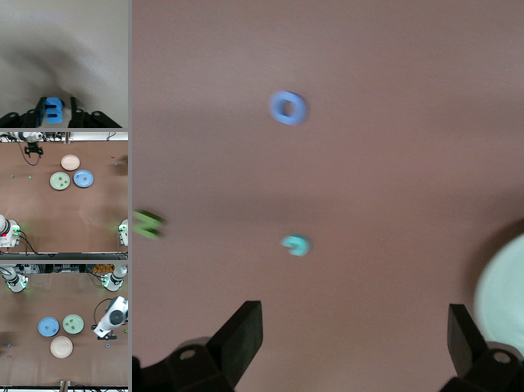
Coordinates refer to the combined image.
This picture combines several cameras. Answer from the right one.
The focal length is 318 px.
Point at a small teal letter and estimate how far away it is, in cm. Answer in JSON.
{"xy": [296, 245], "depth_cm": 38.1}
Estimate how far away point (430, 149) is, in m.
0.34
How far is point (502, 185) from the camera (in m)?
0.34
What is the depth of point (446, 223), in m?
0.36
